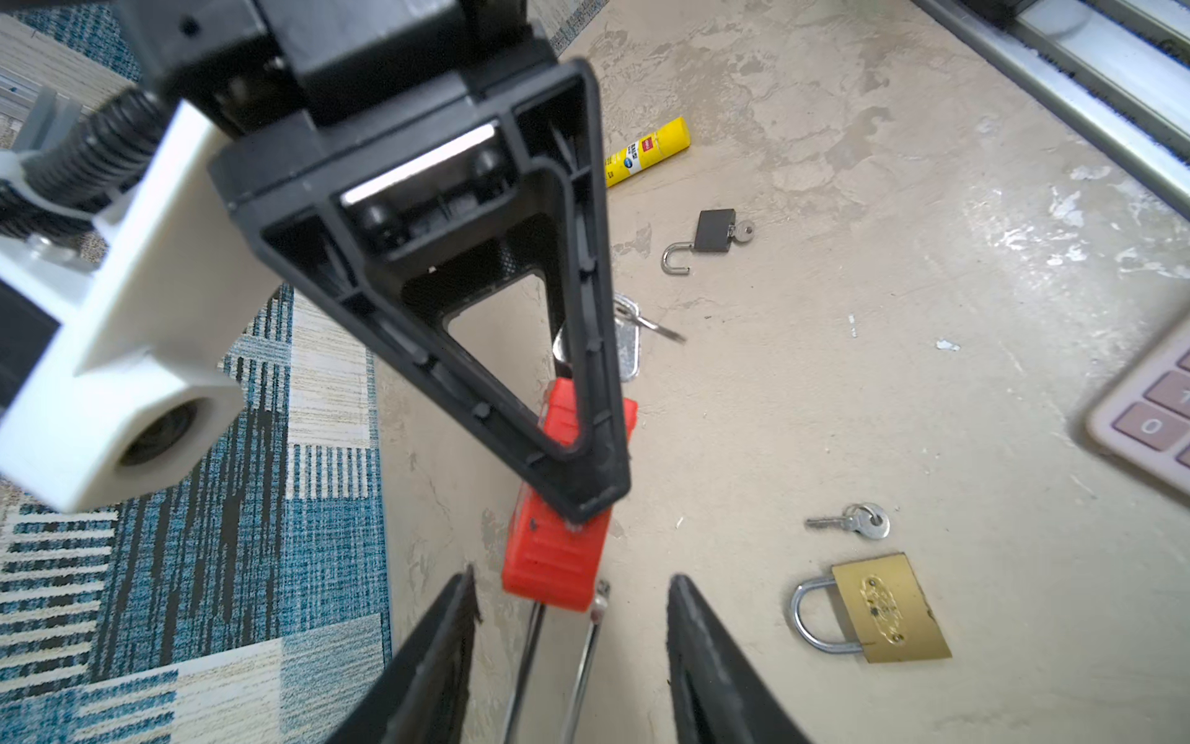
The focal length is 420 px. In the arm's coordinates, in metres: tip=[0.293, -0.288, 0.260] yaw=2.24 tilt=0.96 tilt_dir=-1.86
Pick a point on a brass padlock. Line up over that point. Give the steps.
Brass padlock: pixel (899, 631)
Going straight down, the gripper lands at: (567, 600)
Error right in the image: about 0.046 m
Error up in the image: about -0.049 m
Image right, in the arm's axes = (cos(yaw), sin(yaw)) = (cos(2.24), sin(2.24)) = (-0.620, 0.784)
Image up, in the arm's axes = (-sin(yaw), cos(yaw)) = (-0.784, -0.620)
Move = error right * image right + error up * image up = 0.046 * (-0.620, 0.784) + (-0.049) * (-0.784, -0.620) = (0.010, 0.066) m
Target = tip + move = (0.293, -0.288) + (0.010, 0.066) = (0.303, -0.222) m
Length of the move = sqrt(0.010^2 + 0.066^2) = 0.067 m
Lined up already (within 0.02 m)? 0.067 >= 0.02, so no
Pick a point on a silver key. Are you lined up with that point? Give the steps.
Silver key: pixel (865, 520)
Going straight down, the gripper lands at: (567, 600)
Error right in the image: about 0.038 m
Error up in the image: about 0.003 m
Image right, in the arm's axes = (cos(yaw), sin(yaw)) = (cos(2.24), sin(2.24)) = (-0.620, 0.784)
Image up, in the arm's axes = (-sin(yaw), cos(yaw)) = (-0.784, -0.620)
Move = error right * image right + error up * image up = 0.038 * (-0.620, 0.784) + 0.003 * (-0.784, -0.620) = (-0.026, 0.028) m
Target = tip + move = (0.293, -0.288) + (-0.026, 0.028) = (0.267, -0.260) m
Length of the move = sqrt((-0.026)^2 + 0.028^2) = 0.038 m
Lined up (within 0.02 m)? 0.038 >= 0.02, so no
